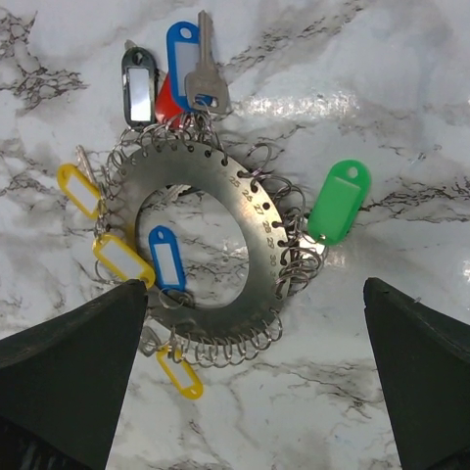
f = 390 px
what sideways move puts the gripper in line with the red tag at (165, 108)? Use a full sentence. Measured left/right from the fingertips, the red tag at (165, 108) sits 2.1 inches left.
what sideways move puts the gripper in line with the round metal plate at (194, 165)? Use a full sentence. Measured left/right from the fingertips, the round metal plate sits 1.4 inches left.
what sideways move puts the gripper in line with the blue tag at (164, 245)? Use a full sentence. Measured left/right from the fingertips, the blue tag at (164, 245) sits 2.5 inches left.
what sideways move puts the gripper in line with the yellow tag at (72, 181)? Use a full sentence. Measured left/right from the fingertips, the yellow tag at (72, 181) sits 5.2 inches left.
